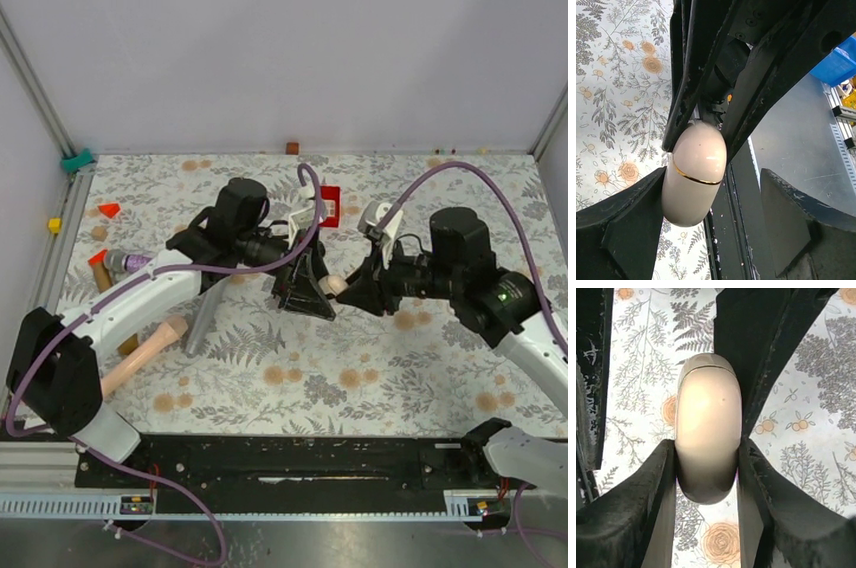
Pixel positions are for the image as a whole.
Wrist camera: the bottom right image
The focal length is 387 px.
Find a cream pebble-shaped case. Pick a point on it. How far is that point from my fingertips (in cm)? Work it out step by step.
Where the fingertips would meet: pixel (707, 447), depth ~ 14.9 cm
Cream pebble-shaped case: pixel (707, 427), depth ~ 12.3 cm
Forward = object depth - fingertip depth = 12.3 - 14.9 = -2.6 cm
Right of the fingertips ~ 0.0 cm
Down from the fingertips ~ -1.0 cm
Total distance = sqrt(forward**2 + right**2 + down**2) = sqrt((-2.6)**2 + 0.0**2 + (-1.0)**2) = 2.8 cm
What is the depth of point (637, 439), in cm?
42.9
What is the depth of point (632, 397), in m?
0.445
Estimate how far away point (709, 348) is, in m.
0.447
